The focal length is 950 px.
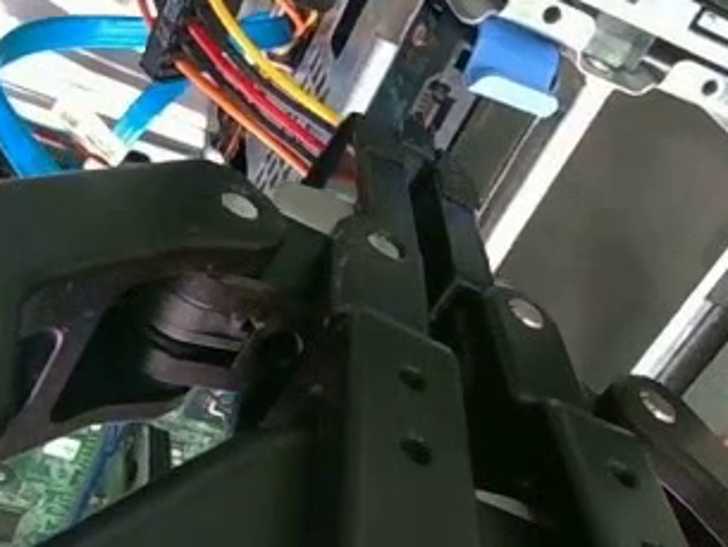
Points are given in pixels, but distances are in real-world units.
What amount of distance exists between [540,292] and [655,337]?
8.5cm

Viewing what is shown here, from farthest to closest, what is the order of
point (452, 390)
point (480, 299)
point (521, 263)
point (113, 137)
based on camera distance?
point (521, 263) → point (113, 137) → point (480, 299) → point (452, 390)

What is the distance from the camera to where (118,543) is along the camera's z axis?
0.068 metres

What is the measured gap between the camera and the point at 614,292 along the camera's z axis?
0.823 ft

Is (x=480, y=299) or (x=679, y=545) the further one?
(x=480, y=299)

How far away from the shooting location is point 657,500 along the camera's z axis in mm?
93

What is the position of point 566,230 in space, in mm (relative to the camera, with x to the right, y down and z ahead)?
(61, -13, 287)

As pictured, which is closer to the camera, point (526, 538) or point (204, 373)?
point (526, 538)

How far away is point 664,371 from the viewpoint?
20.6cm

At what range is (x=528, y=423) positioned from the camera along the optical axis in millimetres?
105

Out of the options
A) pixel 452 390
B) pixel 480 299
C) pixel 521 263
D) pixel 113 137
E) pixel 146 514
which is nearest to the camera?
pixel 146 514

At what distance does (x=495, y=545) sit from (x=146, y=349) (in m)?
0.045

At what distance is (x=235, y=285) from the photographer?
0.348 ft

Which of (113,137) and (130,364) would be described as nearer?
(130,364)

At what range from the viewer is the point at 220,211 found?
0.351 ft

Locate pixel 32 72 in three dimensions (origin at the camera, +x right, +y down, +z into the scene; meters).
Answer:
(-0.115, -0.069, 0.321)

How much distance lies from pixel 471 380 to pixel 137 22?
0.119m

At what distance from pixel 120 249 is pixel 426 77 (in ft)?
0.330

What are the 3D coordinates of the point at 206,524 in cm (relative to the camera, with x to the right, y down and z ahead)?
(-1.2, 1.9, 7.4)

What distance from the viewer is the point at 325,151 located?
0.506ft

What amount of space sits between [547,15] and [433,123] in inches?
1.16

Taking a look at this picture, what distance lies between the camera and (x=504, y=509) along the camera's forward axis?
9.3 centimetres

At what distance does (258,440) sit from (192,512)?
12 mm
